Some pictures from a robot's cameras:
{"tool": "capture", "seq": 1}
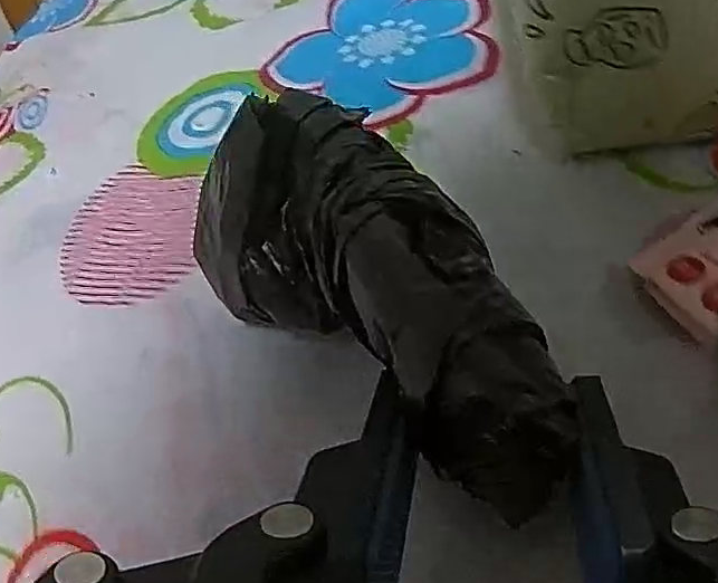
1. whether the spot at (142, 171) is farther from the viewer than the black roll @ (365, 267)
yes
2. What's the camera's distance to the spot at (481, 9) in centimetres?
23.2 centimetres
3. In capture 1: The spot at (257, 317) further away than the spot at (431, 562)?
yes
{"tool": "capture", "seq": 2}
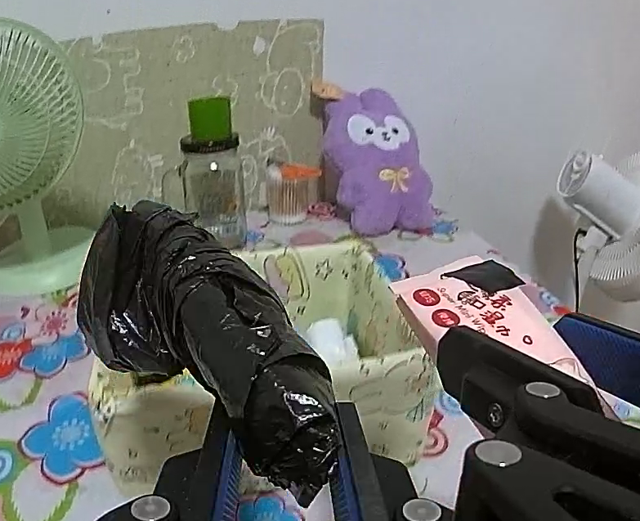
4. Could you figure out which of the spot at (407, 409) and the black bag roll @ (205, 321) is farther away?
the spot at (407, 409)
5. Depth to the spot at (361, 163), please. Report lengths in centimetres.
65.8 centimetres
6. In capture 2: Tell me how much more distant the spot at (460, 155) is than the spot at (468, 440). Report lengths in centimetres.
49.3 centimetres
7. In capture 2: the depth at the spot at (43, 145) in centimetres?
43.9 centimetres
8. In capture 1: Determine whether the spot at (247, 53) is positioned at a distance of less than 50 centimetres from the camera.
yes
